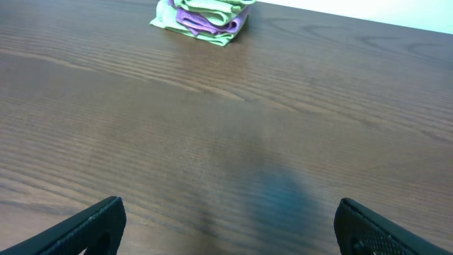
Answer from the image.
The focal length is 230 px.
<question>am I lined up on the purple cloth at (189, 18) to within 42 mm
Return a boolean.</question>
<answer>False</answer>
<question>how far ahead of the gripper tips is the purple cloth at (189, 18) along its axis
(in millimetres) Use a full sentence.</question>
<answer>The axial distance from the jaws to the purple cloth at (189, 18) is 342 mm.</answer>
